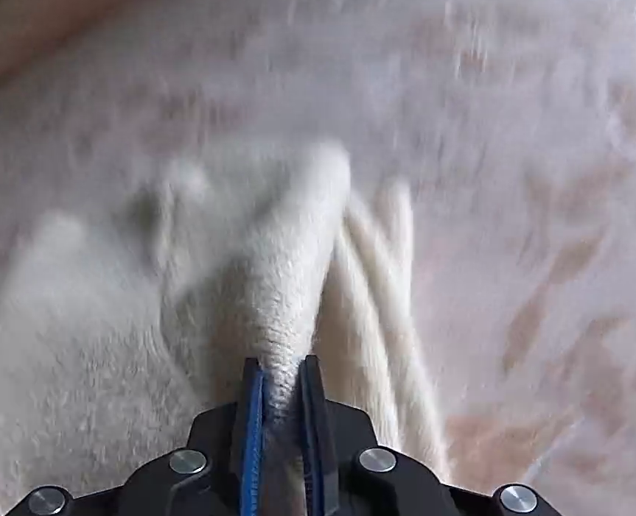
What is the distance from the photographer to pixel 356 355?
0.169 meters

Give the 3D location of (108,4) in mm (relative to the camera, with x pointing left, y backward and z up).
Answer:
(444, -804, 557)

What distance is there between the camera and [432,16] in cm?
37.5

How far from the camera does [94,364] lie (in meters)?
0.193

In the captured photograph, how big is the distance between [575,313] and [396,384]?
0.311 ft

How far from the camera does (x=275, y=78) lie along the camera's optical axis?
389 mm

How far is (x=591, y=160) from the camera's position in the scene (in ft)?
0.766

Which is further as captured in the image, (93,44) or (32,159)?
(93,44)

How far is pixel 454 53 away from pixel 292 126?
0.146m

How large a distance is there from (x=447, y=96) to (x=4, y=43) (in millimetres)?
1032

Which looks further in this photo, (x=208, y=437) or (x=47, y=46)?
(x=47, y=46)

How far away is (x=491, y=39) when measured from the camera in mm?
328

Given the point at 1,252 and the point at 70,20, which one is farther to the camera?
the point at 70,20

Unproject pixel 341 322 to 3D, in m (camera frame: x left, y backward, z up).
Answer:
(-0.009, -0.177, -0.025)

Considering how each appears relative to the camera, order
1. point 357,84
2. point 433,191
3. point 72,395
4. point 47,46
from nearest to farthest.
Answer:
point 72,395 → point 433,191 → point 357,84 → point 47,46

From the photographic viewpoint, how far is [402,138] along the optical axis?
0.292 m

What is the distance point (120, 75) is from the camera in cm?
54.2

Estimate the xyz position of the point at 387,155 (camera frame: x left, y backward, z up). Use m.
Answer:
(-0.045, -0.286, 0.065)

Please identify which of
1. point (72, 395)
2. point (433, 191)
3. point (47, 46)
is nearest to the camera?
point (72, 395)

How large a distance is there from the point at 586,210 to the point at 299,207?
156 mm

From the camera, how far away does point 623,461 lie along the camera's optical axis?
146mm

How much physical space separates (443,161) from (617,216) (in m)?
0.111

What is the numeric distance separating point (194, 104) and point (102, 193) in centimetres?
12.3
